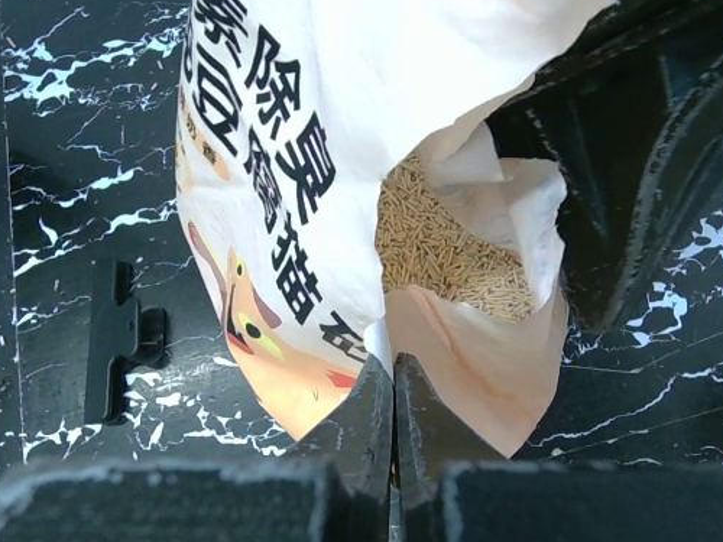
(1) In the actual world, point x=182, y=237 is how far from point x=567, y=149? Reply in plain English.
Solution: It's about 27.7 centimetres.
(2) Guess how far point x=64, y=54 is from the lens. Reply in plain English.
Solution: Close to 43.8 centimetres.
(3) I want to know how far point x=437, y=15 is from the camera. Reply in plain English.
Solution: Roughly 10.2 centimetres from the viewpoint.
(4) Tell me how much more distant point x=94, y=104 is than point x=702, y=22. Reply in plain English.
Solution: Something like 31.9 centimetres.
(5) Let me know the depth of point x=602, y=117. Reply in plain English.
Solution: 13.5 centimetres from the camera.
(6) Okay, point x=182, y=237 versus point x=567, y=149: which one's closer to the camera? Reply in plain English.
Solution: Point x=567, y=149 is the nearer one.
